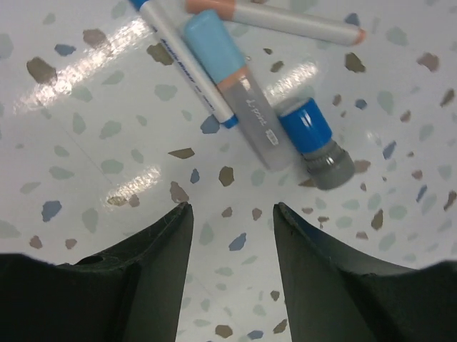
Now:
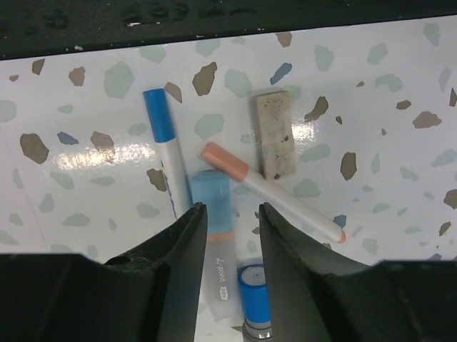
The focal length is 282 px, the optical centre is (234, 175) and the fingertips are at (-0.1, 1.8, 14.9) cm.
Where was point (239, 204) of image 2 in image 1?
[245, 47]
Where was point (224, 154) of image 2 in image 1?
out of view
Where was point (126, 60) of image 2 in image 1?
out of view
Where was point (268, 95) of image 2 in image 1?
out of view
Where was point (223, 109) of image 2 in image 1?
out of view
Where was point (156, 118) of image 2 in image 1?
out of view
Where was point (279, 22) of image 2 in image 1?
out of view
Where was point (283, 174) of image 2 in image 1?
out of view
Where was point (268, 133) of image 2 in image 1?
out of view
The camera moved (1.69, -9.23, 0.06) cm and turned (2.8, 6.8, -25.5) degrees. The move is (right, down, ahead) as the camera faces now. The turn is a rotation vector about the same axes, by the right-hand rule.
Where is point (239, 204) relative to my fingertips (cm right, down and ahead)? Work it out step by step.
In image 1: (245, 47)
Lens distortion: small
Corrected for the turn = (245, 47) rotated by (-2.8, -6.8, 25.5) degrees = (262, 73)
Disparity in y = 73 − 204 = -131 px
Pixels from centre = 73 − 175 = -102 px
Depth = (focal length × move down − pixels from centre × move ahead) ÷ disparity = (282 × (-9.23) − (-102) × 0.06) ÷ (-131) = (-2602.86 − (-6.12)) ÷ (-131) = -2596.74 ÷ (-131) = 19.8 cm
Right of the camera = (x − centre x) × depth ÷ focal length = (239 − 234) × 19.8 ÷ 282 = 0.4 cm
Down from the camera = (y − centre y) × depth ÷ focal length = (204 − 175) × 19.8 ÷ 282 = 2.0 cm
From the fingertips = (right, down, depth) − fingertips = (0.4, 2.0, 19.8) − (-0.1, 1.8, 14.9) = (0.5, 0.2, 4.9) cm
Between the fingers? no
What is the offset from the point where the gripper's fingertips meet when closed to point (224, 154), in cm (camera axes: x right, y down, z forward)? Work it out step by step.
In image 1: out of view, so can't triangulate
Estimated depth ≈ 17.5 cm
Right of the camera = (x − centre x) × depth ÷ focal length = (224 − 234) × 17.5 ÷ 282 = -0.6 cm
Down from the camera = (y − centre y) × depth ÷ focal length = (154 − 175) × 17.5 ÷ 282 = -1.3 cm
From the fingertips = (right, down, depth) − fingertips = (-0.6, -1.3, 17.5) − (-0.1, 1.8, 14.9) = (-0.5, -3.1, 2.6) cm
Between the fingers? no
